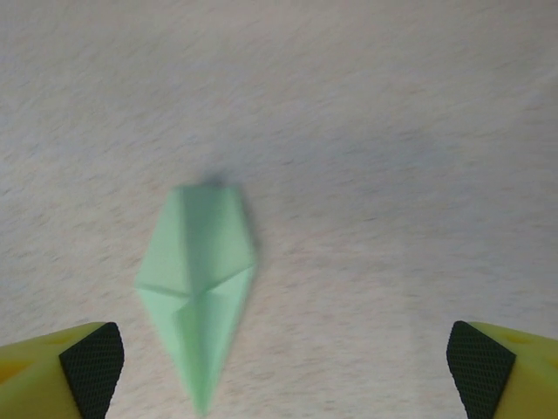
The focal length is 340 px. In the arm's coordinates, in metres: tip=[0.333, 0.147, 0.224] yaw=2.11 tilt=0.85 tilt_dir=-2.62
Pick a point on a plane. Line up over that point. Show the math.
Plane: pixel (199, 288)
Going straight down, the gripper lands at: (279, 350)
Error right in the picture ≈ -0.074 m
Error up in the picture ≈ 0.054 m
Picture right, in the arm's axes = (cos(yaw), sin(yaw)) = (cos(2.11), sin(2.11)) = (-0.513, 0.858)
Picture up, in the arm's axes = (-sin(yaw), cos(yaw)) = (-0.858, -0.513)
Move = error right * picture right + error up * picture up = -0.074 * (-0.513, 0.858) + 0.054 * (-0.858, -0.513) = (-0.008, -0.091) m
New position = tip + move = (0.333, 0.147) + (-0.008, -0.091) = (0.325, 0.056) m
Distance to move = sqrt((-0.008)^2 + (-0.091)^2) = 0.091 m
Lined up before the move (within 0.02 m)? 0.091 >= 0.02, so no
